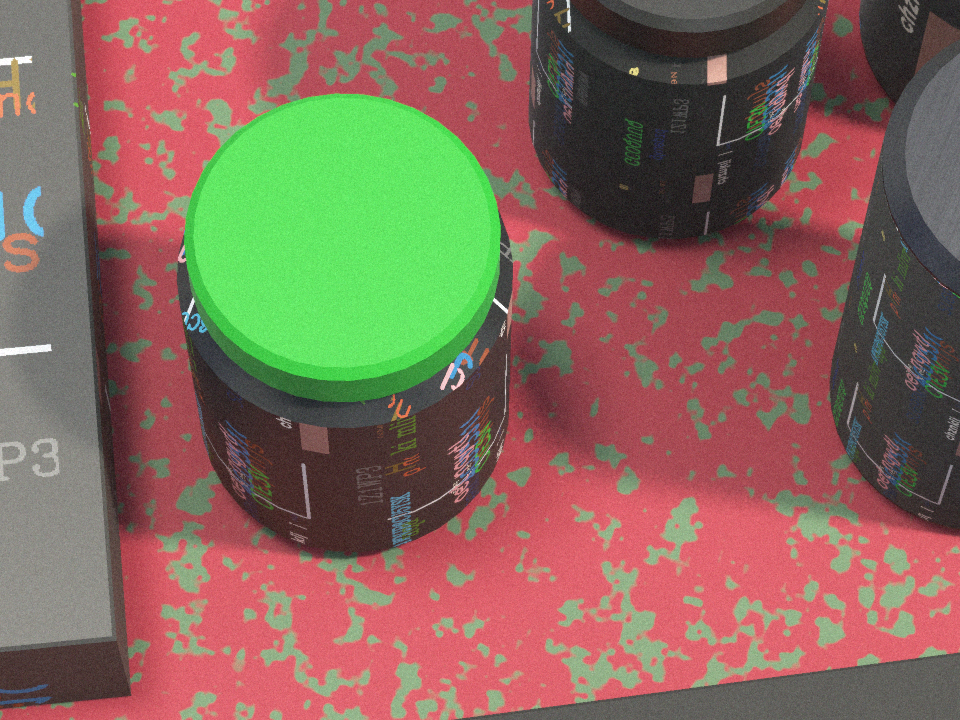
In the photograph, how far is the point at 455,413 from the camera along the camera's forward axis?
0.762 m

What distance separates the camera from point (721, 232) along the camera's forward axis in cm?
85.0

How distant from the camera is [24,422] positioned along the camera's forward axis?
78.9 centimetres

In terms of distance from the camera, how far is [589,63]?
780mm

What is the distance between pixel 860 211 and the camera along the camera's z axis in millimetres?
852

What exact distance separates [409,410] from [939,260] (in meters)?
0.111

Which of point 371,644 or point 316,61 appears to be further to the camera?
point 316,61

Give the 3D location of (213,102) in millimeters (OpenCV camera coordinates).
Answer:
(-62, -59, 862)

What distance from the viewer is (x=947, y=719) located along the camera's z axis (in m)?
0.769

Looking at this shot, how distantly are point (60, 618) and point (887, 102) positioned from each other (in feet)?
0.760

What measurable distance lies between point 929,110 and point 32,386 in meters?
0.202

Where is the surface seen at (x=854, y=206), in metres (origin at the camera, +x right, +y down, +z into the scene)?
(0.085, -0.035, 0.853)

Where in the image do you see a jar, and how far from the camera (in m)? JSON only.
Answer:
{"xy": [348, 321], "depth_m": 0.734}

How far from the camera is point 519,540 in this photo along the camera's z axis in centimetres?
82.1

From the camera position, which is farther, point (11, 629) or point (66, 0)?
point (66, 0)

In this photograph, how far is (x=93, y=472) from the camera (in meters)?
0.785

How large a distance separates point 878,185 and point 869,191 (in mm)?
123
